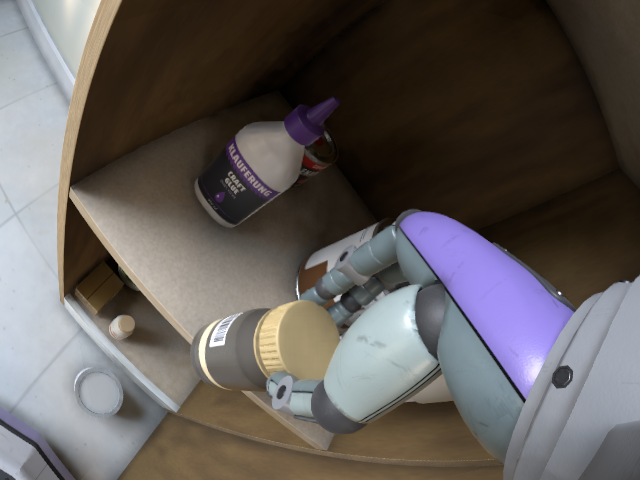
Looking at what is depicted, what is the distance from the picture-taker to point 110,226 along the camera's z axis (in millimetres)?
230

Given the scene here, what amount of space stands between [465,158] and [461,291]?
41.3 cm

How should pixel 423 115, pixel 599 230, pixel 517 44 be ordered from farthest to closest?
pixel 423 115 → pixel 517 44 → pixel 599 230

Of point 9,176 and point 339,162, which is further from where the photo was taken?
point 9,176

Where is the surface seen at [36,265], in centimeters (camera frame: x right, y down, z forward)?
(-72.1, 6.5, 57.4)

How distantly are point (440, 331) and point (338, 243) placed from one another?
0.898 ft

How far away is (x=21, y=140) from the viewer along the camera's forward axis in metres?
0.598

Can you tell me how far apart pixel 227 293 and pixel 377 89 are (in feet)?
1.123

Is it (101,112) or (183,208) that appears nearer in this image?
(101,112)

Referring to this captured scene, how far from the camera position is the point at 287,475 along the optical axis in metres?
0.318

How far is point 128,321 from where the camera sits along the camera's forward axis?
52.4cm

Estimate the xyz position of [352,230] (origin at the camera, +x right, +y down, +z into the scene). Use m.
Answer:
(0.050, -0.015, 0.481)

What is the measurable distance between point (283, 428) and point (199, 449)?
0.238 metres

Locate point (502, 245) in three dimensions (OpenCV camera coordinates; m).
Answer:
(0.259, 0.008, 0.397)

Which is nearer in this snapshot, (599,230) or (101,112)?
(101,112)

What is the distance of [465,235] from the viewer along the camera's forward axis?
91mm

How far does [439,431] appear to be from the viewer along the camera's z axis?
24.0cm

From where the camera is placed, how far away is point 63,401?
512 mm

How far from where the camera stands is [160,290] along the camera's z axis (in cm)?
24.6

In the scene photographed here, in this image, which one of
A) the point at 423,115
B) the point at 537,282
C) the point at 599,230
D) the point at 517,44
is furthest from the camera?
the point at 423,115

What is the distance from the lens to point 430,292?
0.081 m

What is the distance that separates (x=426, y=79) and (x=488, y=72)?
88 mm

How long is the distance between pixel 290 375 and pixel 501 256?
10.8 cm
